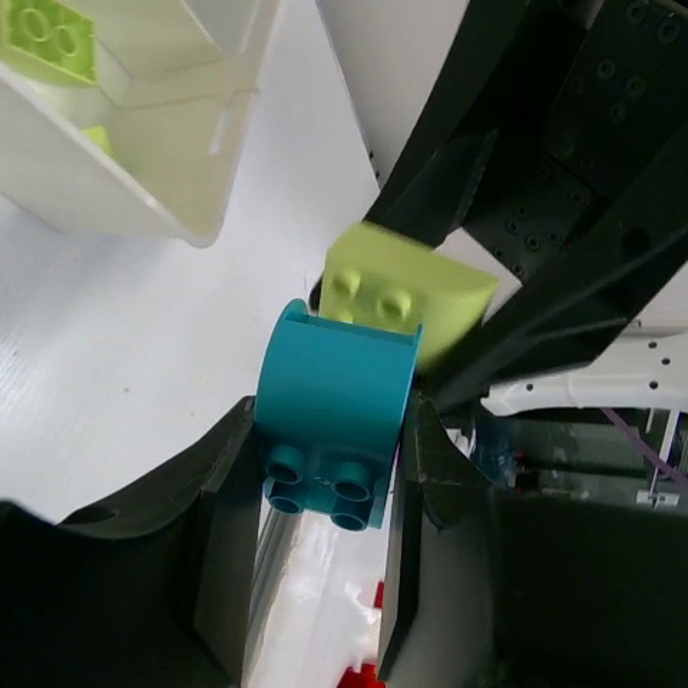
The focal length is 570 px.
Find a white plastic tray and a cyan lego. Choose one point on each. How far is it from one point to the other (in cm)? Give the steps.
White plastic tray: pixel (178, 63), depth ≈ 30.3 cm
Cyan lego: pixel (334, 379), depth ≈ 12.0 cm
Gap in the image plane ≈ 18.2 cm
Depth gap = 30.3 - 12.0 = 18.3 cm
Distance = sqrt(gap in the image plane^2 + depth gap^2) = sqrt(18.2^2 + 18.3^2) = 25.8 cm
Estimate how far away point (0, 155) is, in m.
0.22
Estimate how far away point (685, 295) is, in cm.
76.9
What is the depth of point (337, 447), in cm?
12.1
